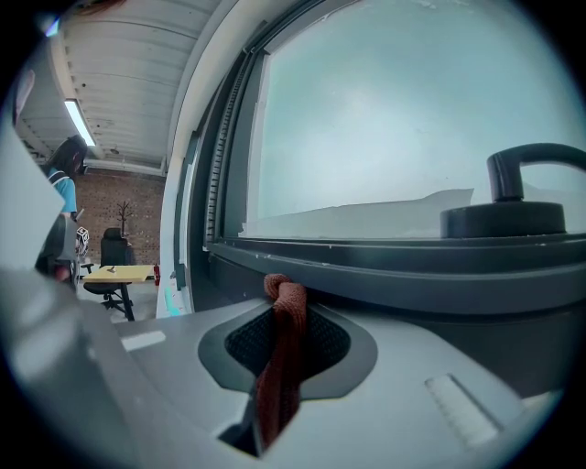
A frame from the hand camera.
depth from camera for the spot at pixel (310, 285)
(Unit: millimeters) Just the number.

82

How much distance separates the camera from the spot at pixel (387, 224), in millimeters? Just the number.

120

is the spot at pixel (351, 279) behind the spot at pixel (304, 226) depth-wise

No

Work out how far the spot at pixel (209, 152) is from the spot at pixel (310, 285). (Unit: millimeters) Just the number.

371

Are the camera and the spot at pixel (322, 163) separated by more than 300 mm?

No

What's the distance from my viewpoint to the spot at pixel (215, 138), in millimeters? Just the number.

287

